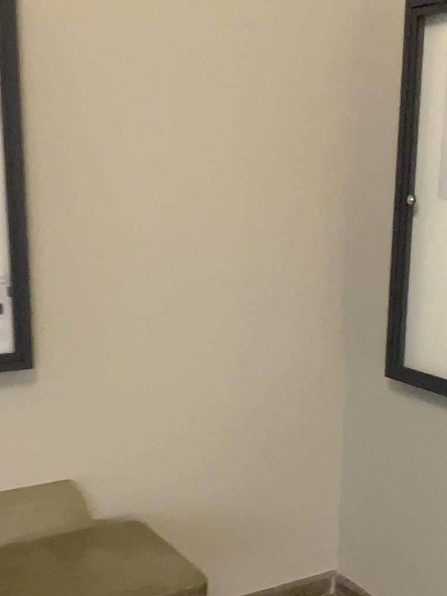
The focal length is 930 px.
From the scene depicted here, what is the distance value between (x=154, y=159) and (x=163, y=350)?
587 millimetres

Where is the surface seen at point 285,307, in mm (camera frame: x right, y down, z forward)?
(205, 32, 3102)

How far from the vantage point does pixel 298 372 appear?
10.4 feet

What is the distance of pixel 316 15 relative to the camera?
3002 millimetres

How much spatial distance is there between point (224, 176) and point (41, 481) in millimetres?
1094

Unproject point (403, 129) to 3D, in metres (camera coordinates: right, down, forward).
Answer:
(0.54, -0.51, 2.88)

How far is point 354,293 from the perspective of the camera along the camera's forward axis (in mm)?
3189

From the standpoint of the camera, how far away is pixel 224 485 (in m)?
3.09

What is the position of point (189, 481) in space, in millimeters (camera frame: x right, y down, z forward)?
(-112, 604, 3025)

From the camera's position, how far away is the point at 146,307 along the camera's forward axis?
286 centimetres

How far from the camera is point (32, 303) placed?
2651mm

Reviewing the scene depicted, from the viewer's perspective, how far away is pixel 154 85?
2.78m

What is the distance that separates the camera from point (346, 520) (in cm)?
333

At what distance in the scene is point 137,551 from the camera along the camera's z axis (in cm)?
263
